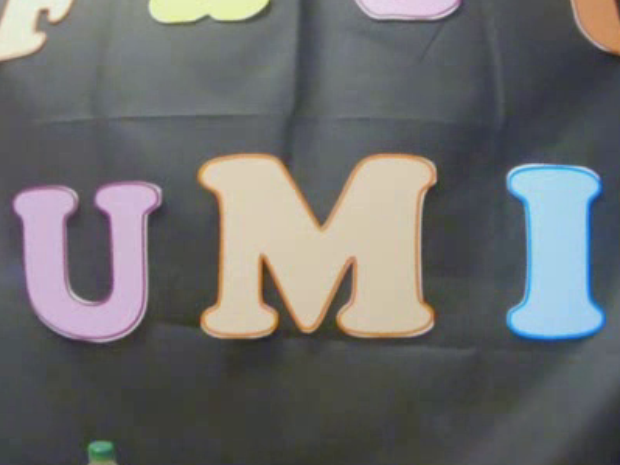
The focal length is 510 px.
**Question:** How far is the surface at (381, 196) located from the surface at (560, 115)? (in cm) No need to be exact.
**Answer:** 34 centimetres

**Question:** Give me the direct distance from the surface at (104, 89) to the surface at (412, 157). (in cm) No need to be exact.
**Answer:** 54 centimetres

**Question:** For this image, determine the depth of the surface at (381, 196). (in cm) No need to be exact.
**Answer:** 73 centimetres

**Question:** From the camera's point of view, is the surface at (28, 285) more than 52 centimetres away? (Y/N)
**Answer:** Y

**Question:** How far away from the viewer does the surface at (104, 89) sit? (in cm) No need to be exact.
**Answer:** 82 centimetres

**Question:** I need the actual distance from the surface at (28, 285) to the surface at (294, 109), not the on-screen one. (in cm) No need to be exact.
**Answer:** 56 centimetres

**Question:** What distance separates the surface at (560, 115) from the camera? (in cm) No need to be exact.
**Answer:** 73 centimetres

